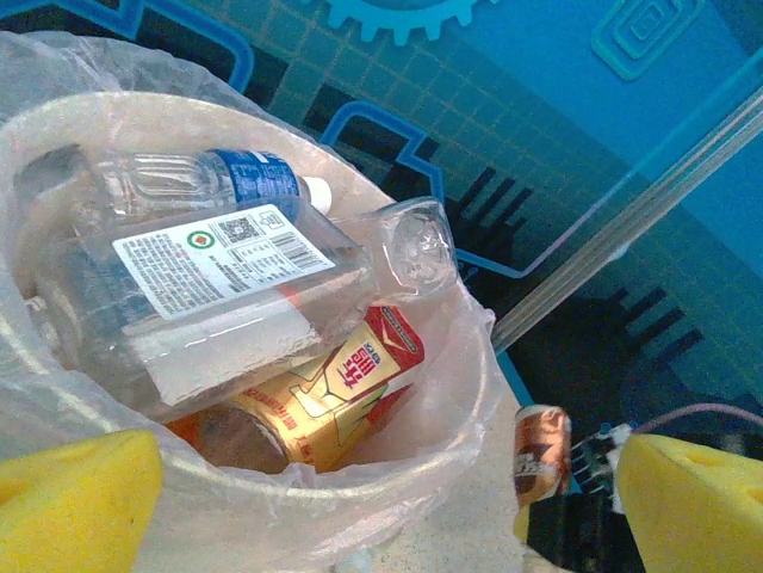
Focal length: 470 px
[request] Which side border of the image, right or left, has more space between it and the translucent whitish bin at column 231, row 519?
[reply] right
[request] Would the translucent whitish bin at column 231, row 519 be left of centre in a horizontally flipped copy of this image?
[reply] no
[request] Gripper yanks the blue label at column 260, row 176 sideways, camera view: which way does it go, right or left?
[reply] right
